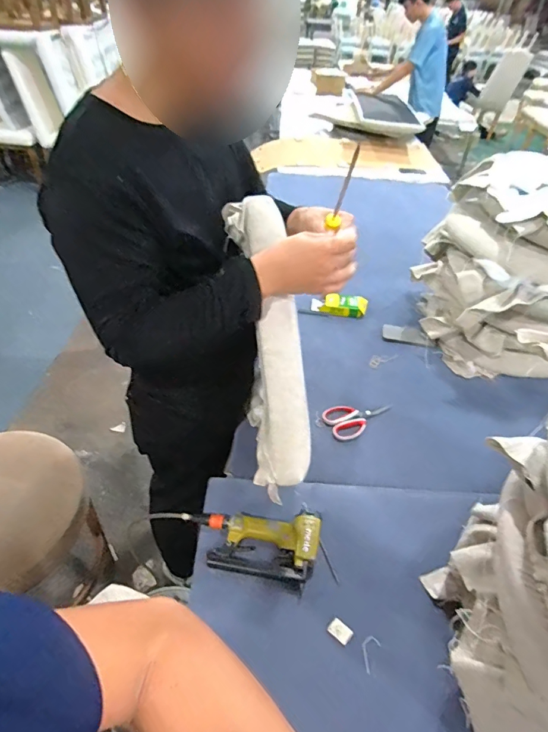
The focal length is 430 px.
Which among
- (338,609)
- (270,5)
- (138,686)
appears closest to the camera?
(138,686)

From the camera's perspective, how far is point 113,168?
2.017ft

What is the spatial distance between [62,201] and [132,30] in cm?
23.5

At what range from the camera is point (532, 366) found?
46.29 inches

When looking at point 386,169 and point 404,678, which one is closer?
point 404,678

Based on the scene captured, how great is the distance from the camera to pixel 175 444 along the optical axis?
1.167 metres

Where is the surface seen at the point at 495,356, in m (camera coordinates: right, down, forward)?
(0.611, -0.025, 1.180)

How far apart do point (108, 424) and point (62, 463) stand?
93.3 cm

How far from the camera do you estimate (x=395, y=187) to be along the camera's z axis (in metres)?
2.596

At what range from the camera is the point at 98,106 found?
0.565 m

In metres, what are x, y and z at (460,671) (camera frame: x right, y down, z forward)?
(0.260, 0.426, 0.599)

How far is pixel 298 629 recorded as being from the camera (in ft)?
2.378

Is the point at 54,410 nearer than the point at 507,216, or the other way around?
the point at 507,216

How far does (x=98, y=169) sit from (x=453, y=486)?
2.957ft

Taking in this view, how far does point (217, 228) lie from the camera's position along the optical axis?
749 millimetres

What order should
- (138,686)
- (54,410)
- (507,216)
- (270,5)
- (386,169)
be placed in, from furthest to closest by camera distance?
(386,169)
(54,410)
(507,216)
(270,5)
(138,686)

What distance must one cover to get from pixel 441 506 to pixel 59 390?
1885 millimetres

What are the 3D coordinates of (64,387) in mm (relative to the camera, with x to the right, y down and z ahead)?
(-1048, 106, 2146)

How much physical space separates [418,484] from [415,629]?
1.011 ft

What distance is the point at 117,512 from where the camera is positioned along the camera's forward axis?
162.5cm

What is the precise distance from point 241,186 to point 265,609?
28.83 inches

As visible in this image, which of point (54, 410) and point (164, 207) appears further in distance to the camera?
point (54, 410)

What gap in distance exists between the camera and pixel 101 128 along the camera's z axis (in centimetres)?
58.3
